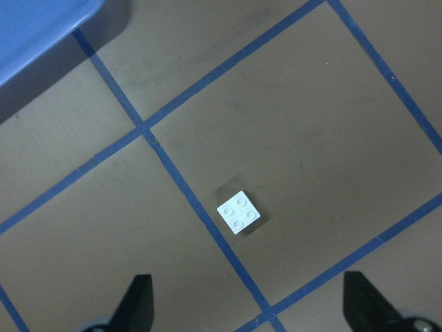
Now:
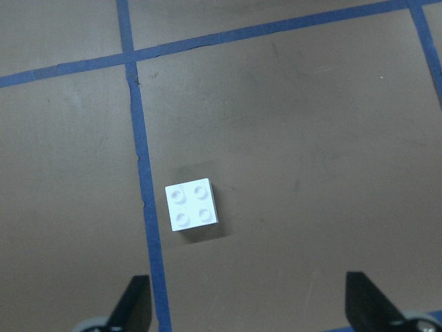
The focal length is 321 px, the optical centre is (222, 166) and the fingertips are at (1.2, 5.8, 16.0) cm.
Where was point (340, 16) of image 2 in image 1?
[280, 29]
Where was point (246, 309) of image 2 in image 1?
[302, 258]
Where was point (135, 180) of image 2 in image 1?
[191, 211]
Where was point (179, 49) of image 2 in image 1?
[176, 105]
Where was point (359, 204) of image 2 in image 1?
[347, 159]
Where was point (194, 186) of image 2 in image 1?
[235, 199]
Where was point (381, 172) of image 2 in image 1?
[354, 131]
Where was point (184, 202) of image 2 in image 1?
[234, 213]
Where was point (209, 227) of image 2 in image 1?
[256, 220]
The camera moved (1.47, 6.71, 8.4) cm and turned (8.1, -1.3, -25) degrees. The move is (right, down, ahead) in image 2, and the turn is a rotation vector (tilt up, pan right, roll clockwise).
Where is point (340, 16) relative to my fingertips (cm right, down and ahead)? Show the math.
Match in image 1: (280, 29)
Lens distortion: small
Without the rotation = (280, 29) rotated by (-8.1, 1.3, 25) degrees = (326, 115)
Shift in y = 115 - 16 = 99 px
Pixels from centre = 115 - 166 = -51 px
Depth = (focal length * move down - pixels from centre * move ahead) / shift = (321 * 6.71 - (-51) * 8.4) / 99 = (2153.91 - (-428.4)) / 99 = 2582.31 / 99 = 26.1 cm
Right of the camera = (x - centre x) * depth / focal length = (340 - 222) * 26.1 / 321 = 9.6 cm
Down from the camera = (y - centre y) * depth / focal length = (16 - 166) * 26.1 / 321 = -12.2 cm
Offset = (right, down, depth) - fingertips = (9.6, -12.2, 26.1) - (1.2, 5.8, 16.0) = (8.4, -18.0, 10.1) cm
Would closing now pinch that exact spot? no
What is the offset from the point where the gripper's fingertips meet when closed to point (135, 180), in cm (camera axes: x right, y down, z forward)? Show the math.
Match in image 1: (191, 211)
Lens distortion: small
Without the rotation = (191, 211) rotated by (-8.1, 1.3, 25) degrees = (171, 240)
Shift in y = 240 - 180 = 60 px
Pixels from centre = 240 - 166 = 74 px
Depth = (focal length * move down - pixels from centre * move ahead) / shift = (321 * 6.71 - 74 * 8.4) / 60 = (2153.91 - 621.6) / 60 = 1532.31 / 60 = 25.5 cm
Right of the camera = (x - centre x) * depth / focal length = (135 - 222) * 25.5 / 321 = -6.9 cm
Down from the camera = (y - centre y) * depth / focal length = (180 - 166) * 25.5 / 321 = 1.1 cm
Offset = (right, down, depth) - fingertips = (-6.9, 1.1, 25.5) - (1.2, 5.8, 16.0) = (-8.1, -4.7, 9.5) cm
Would closing now pinch that exact spot? no
